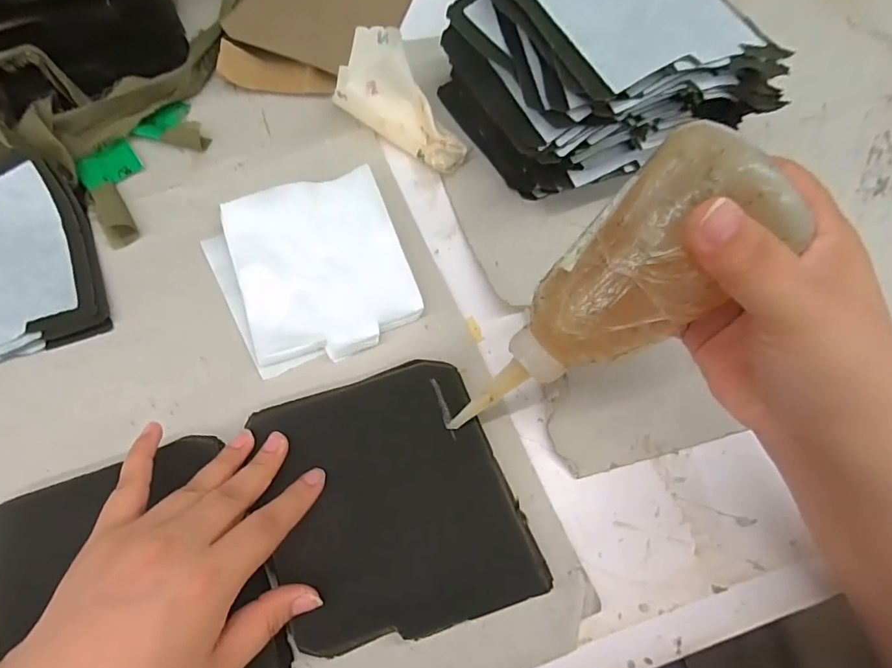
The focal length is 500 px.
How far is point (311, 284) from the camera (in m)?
0.318
